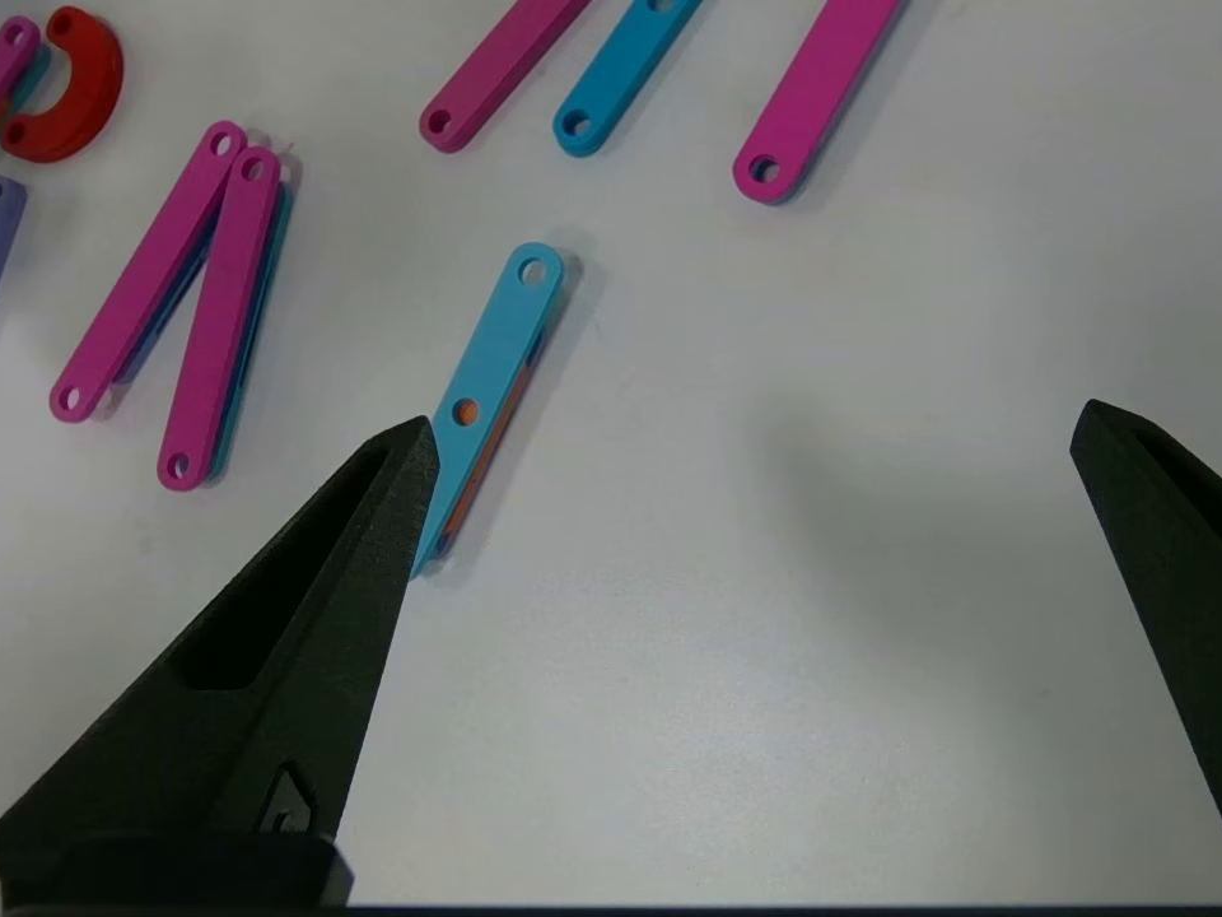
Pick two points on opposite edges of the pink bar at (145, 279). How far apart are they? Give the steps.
True span ~ 12.9 cm
Edge pixels: (62, 419), (237, 128)
Apparent span = sqrt((237 - 62)**2 + (419 - 128)**2) = 340 px
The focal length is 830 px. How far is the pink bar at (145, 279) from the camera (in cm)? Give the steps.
Distance = focal length * true span / apparent span = 830 * 12.9 / 340 = 31.5 cm
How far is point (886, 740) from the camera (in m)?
0.229
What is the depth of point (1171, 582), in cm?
10.1
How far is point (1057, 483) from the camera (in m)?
0.229
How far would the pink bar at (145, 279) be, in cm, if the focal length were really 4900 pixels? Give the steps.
Distance = focal length * true span / apparent span = 4900 * 12.9 / 340 = 185.9 cm
